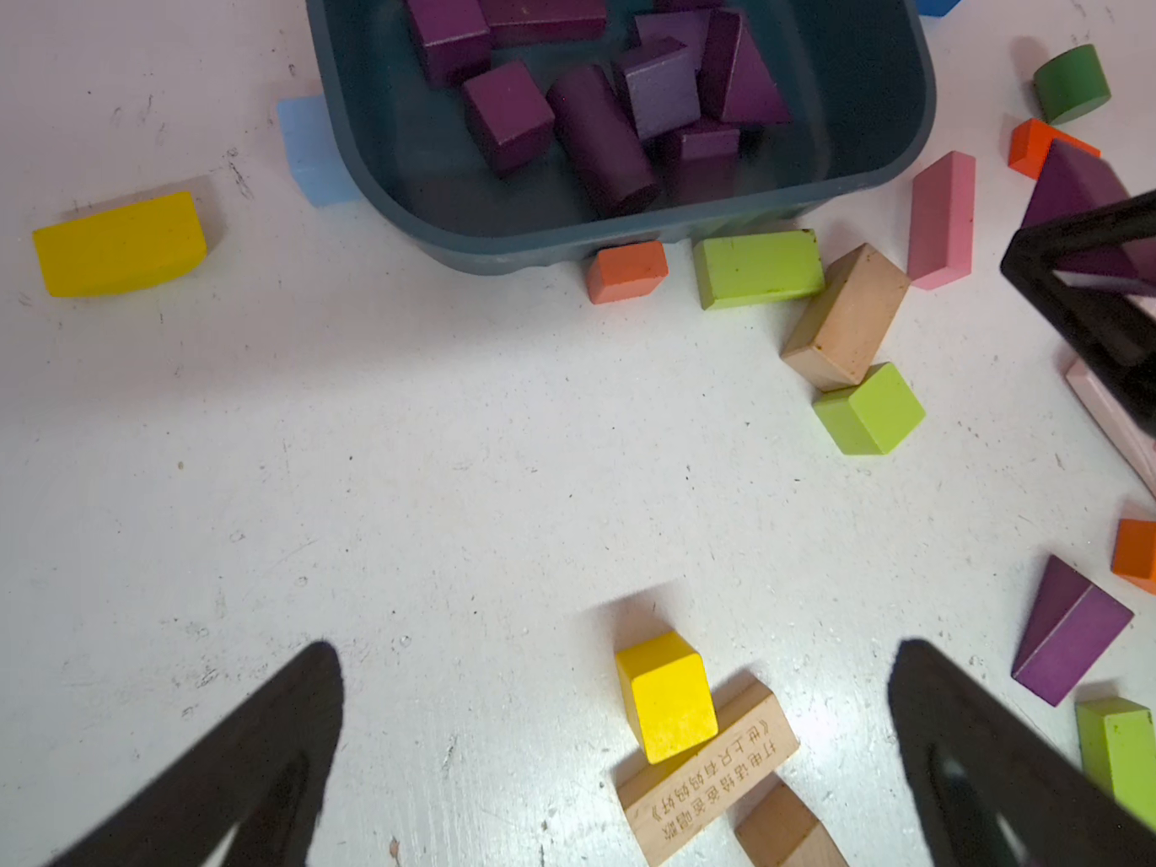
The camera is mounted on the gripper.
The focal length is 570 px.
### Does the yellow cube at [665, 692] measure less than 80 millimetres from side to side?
Yes

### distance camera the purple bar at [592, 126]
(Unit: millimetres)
About 245 millimetres

